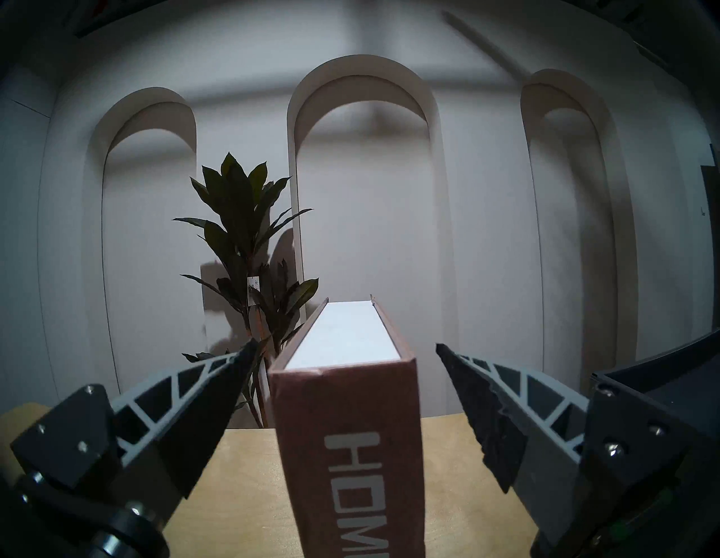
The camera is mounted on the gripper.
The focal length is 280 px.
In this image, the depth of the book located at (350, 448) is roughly 7 centimeters.
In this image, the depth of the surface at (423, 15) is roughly 134 centimeters.
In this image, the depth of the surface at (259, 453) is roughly 41 centimeters.
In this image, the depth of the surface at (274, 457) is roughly 40 centimeters.
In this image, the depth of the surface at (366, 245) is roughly 155 centimeters.
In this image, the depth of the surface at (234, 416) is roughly 135 centimeters.
